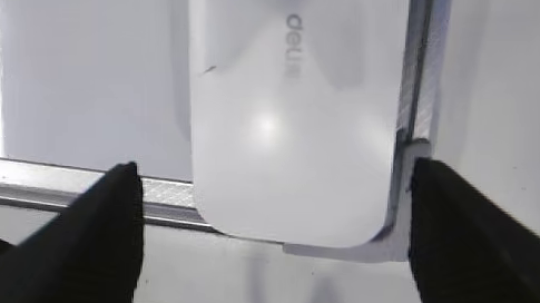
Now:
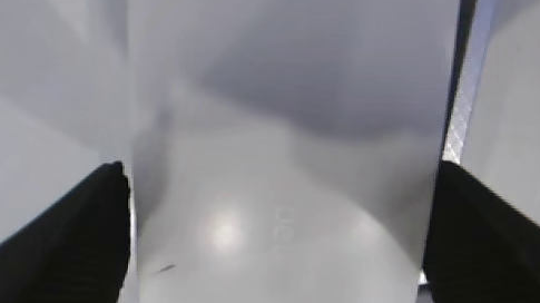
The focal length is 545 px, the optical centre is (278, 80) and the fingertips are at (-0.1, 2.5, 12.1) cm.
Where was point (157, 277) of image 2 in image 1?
[203, 77]
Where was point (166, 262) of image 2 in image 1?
[209, 64]
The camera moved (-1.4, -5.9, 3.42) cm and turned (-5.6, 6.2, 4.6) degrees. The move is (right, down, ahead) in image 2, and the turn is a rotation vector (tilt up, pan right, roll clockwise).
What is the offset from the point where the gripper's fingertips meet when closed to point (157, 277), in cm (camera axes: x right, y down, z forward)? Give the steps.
Match in image 1: (203, 77)
Lens distortion: small
Corrected for the turn = (203, 77) rotated by (5.6, -6.2, -4.6) degrees = (139, 32)
Disparity in y = 32 - 277 = -245 px
Pixels from centre = 32 - 80 = -48 px
Depth = (focal length · move down - pixels from centre · move ahead) / disparity = (545 · (-5.9) - (-48) · 3.42) / (-245) = (-3215.5 - (-164.16)) / (-245) = -3051.34 / (-245) = 12.5 cm
Right of the camera = (x - centre x) · depth / focal length = (157 - 278) · 12.5 / 545 = -2.8 cm
Down from the camera = (y - centre y) · depth / focal length = (277 - 80) · 12.5 / 545 = 4.5 cm
Offset = (right, down, depth) - fingertips = (-2.8, 4.5, 12.5) - (-0.1, 2.5, 12.1) = (-2.7, 2.0, 0.4) cm
Is that point where the fingertips would close? no
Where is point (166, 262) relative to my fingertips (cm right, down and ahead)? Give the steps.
Match in image 1: (209, 64)
Lens distortion: small
Corrected for the turn = (209, 64) rotated by (5.6, -6.2, -4.6) degrees = (144, 18)
Disparity in y = 18 - 262 = -244 px
Pixels from centre = 18 - 80 = -62 px
Depth = (focal length · move down - pixels from centre · move ahead) / disparity = (545 · (-5.9) - (-62) · 3.42) / (-244) = (-3215.5 - (-212.04)) / (-244) = -3003.46 / (-244) = 12.3 cm
Right of the camera = (x - centre x) · depth / focal length = (166 - 278) · 12.3 / 545 = -2.5 cm
Down from the camera = (y - centre y) · depth / focal length = (262 - 80) · 12.3 / 545 = 4.1 cm
Offset = (right, down, depth) - fingertips = (-2.5, 4.1, 12.3) - (-0.1, 2.5, 12.1) = (-2.4, 1.6, 0.2) cm
Is that point where the fingertips would close? maybe
